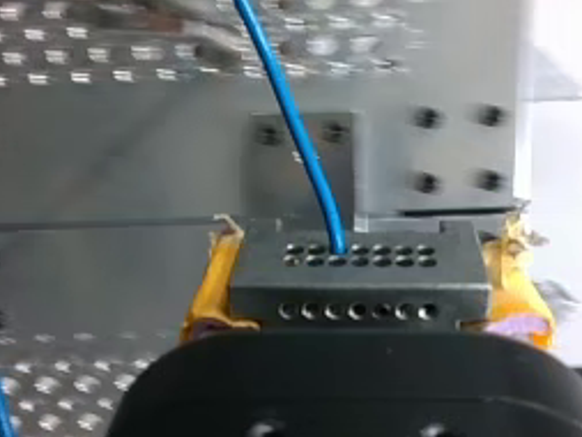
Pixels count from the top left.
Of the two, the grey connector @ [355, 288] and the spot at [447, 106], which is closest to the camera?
grey connector @ [355, 288]
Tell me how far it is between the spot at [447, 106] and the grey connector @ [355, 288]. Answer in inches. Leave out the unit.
8.7
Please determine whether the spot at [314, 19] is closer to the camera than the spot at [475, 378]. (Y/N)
N
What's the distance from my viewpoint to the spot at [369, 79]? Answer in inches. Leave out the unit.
12.5
